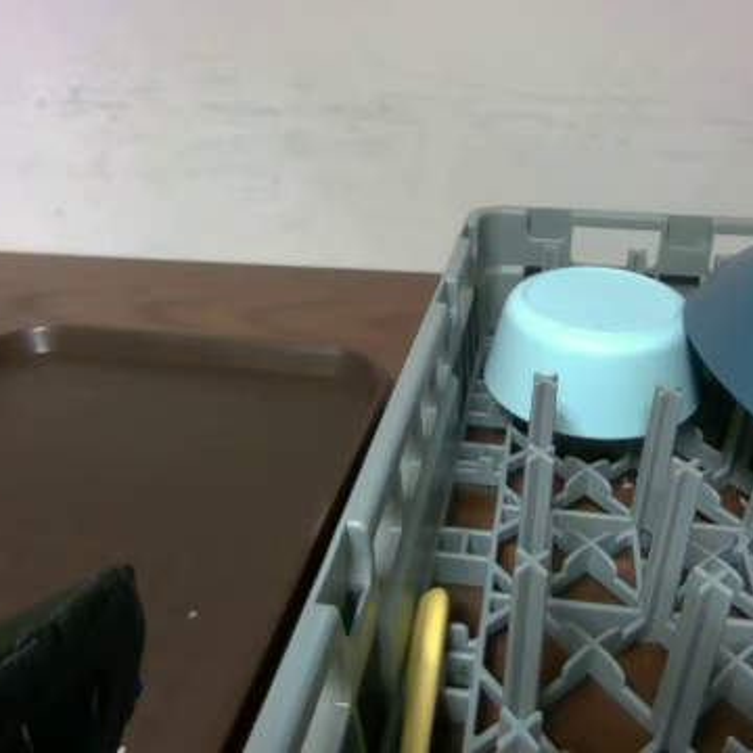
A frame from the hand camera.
Does reaching the white bowl at (x=590, y=331) mean moving the hand left or right? Answer: right
How far away along the pointing direction is the white bowl at (x=590, y=331) from the gripper fingertips? A rough figure will do. Answer: 9 inches
